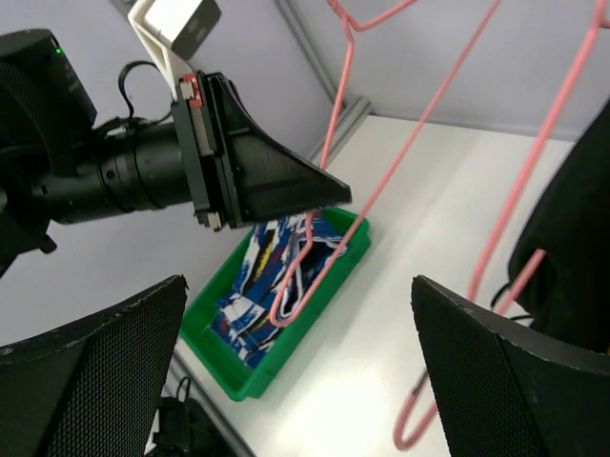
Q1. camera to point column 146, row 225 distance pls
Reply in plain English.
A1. The z-distance from the camera to point column 146, row 225 is 0.732 m.

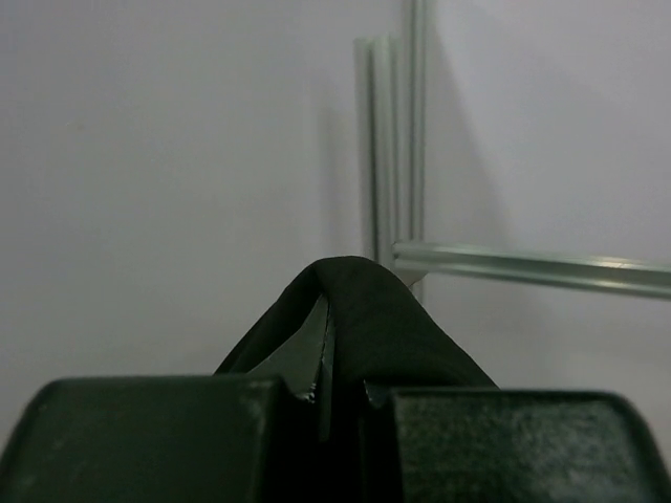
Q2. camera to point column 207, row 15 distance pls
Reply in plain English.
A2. The z-distance from the camera to point column 207, row 15 is 0.350 m.

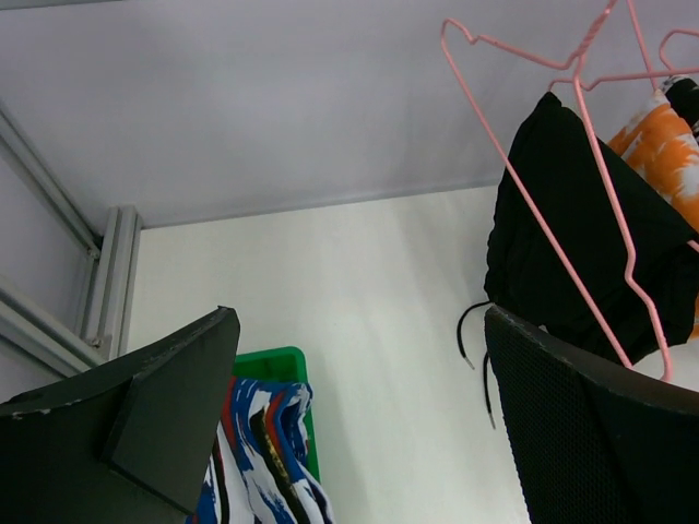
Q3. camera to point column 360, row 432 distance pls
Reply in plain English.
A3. The z-distance from the camera to point column 360, row 432 is 0.540 m.

